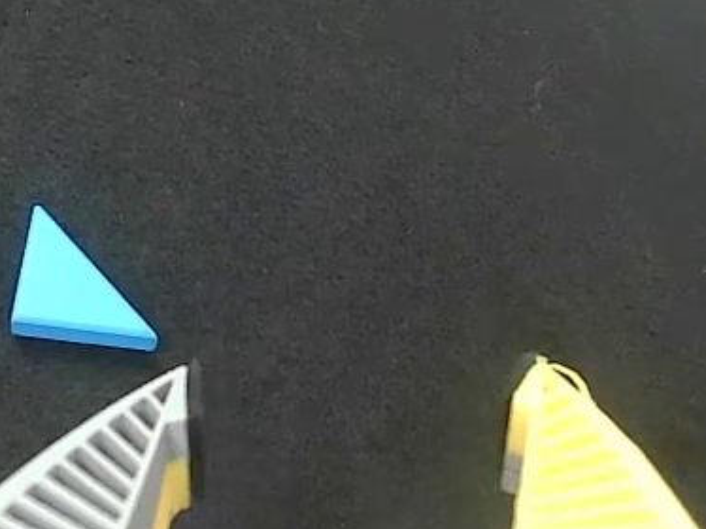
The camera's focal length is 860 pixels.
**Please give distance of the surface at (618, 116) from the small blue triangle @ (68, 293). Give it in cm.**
My estimate is 19.9 cm.

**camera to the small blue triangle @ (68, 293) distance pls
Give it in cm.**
It's roughly 19.8 cm from the lens.

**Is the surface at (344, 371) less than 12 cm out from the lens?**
No.

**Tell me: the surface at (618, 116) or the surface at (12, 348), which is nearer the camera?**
Should be the surface at (12, 348).

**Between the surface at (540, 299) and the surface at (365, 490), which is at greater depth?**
The surface at (540, 299) is the more distant one.

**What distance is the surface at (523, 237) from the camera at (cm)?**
That's 26.3 cm.

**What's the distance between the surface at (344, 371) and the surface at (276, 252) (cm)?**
approx 3.8 cm

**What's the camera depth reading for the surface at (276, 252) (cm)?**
About 23.2 cm.

